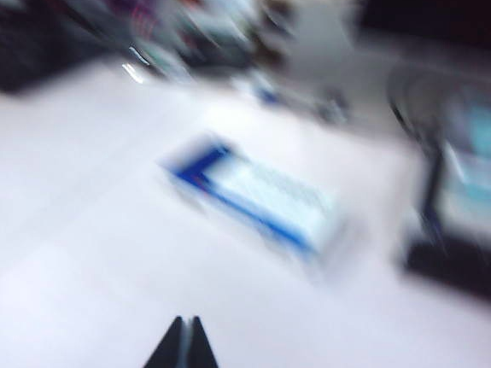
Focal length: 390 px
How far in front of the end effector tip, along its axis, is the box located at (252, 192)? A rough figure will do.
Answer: 0.28 m.
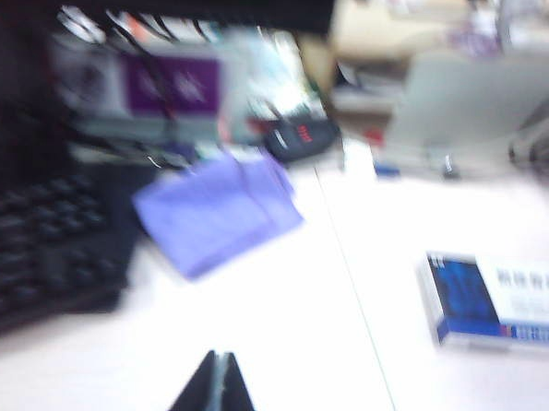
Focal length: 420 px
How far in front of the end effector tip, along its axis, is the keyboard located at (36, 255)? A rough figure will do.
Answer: 0.23 m.
